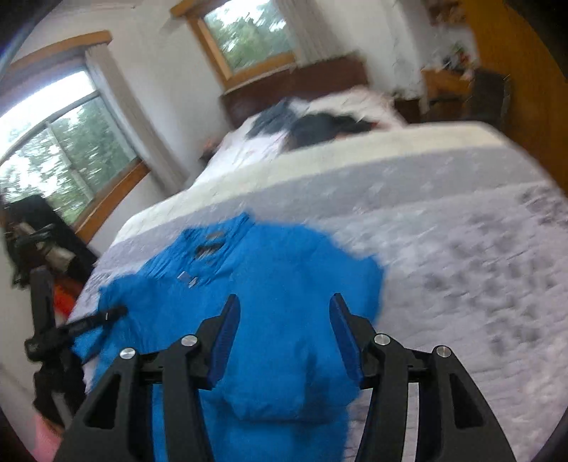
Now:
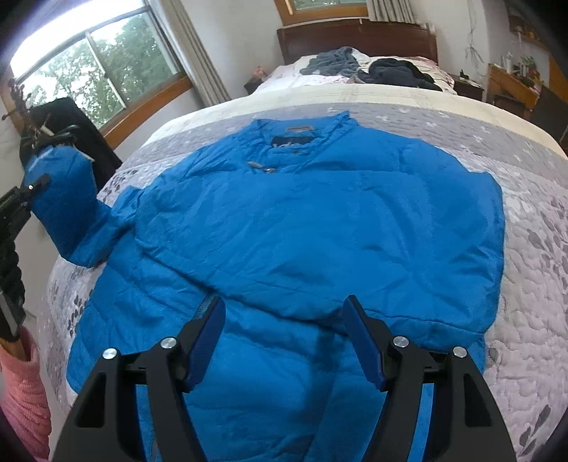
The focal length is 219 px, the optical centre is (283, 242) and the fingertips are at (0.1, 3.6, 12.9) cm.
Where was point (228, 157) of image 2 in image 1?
[167, 270]
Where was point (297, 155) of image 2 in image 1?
[209, 266]
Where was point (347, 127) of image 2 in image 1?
[243, 231]
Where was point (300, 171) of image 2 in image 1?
[210, 282]
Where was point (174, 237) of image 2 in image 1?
[140, 342]
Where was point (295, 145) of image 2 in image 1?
[209, 254]
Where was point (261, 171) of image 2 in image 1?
[186, 284]
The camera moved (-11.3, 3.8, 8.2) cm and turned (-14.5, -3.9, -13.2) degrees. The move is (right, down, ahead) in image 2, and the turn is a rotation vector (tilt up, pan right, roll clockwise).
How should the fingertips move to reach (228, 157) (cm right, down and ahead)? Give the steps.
Same point in image 1: (167, 270)
Lens distortion: too large to triangulate
Estimated depth ≈ 31.2 cm
Right of the camera ≈ -8.6 cm
Down from the camera ≈ -13.2 cm
From the fingertips = (right, down, depth) - fingertips = (-8.6, -13.2, 31.2) - (0.1, 3.6, 12.9) = (-8.7, -16.8, 18.3) cm
Between the fingers? no
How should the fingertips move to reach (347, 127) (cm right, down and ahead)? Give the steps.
Same point in image 1: (243, 231)
Lens distortion: too large to triangulate
Estimated depth ≈ 26.0 cm
Right of the camera ≈ 8.7 cm
Down from the camera ≈ -15.8 cm
From the fingertips = (right, down, depth) - fingertips = (8.7, -15.8, 26.0) - (0.1, 3.6, 12.9) = (8.6, -19.4, 13.1) cm
Between the fingers? no
